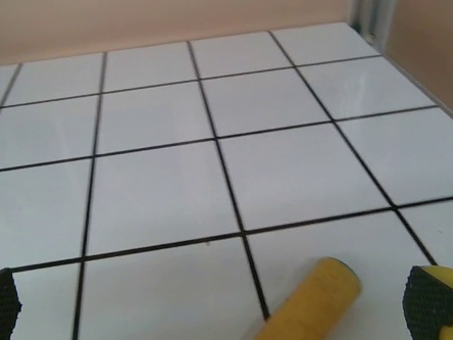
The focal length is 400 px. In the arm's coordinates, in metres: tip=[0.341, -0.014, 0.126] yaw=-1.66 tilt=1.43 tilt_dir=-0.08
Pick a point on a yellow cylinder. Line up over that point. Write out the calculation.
Yellow cylinder: at (295, 326)
Where the gripper would land: below the image
Gap right in the image ~ 0.032 m
Gap up in the image ~ 0.046 m
Image right, in the arm's axes = (cos(yaw), sin(yaw)) = (cos(-1.66), sin(-1.66)) = (-0.089, -0.996)
Image up, in the arm's axes = (-sin(yaw), cos(yaw)) = (0.996, -0.089)
Move = gap right * image right + gap up * image up = 0.032 * (-0.089, -0.996) + 0.046 * (0.996, -0.089) = (0.043, -0.036) m
Target = tip + move = (0.341, -0.014) + (0.043, -0.036) = (0.384, -0.050) m
Length of the move = sqrt(0.043**2 + (-0.036)**2) = 0.056 m
Already lined up (within 0.02 m)? 0.056 >= 0.02, so no
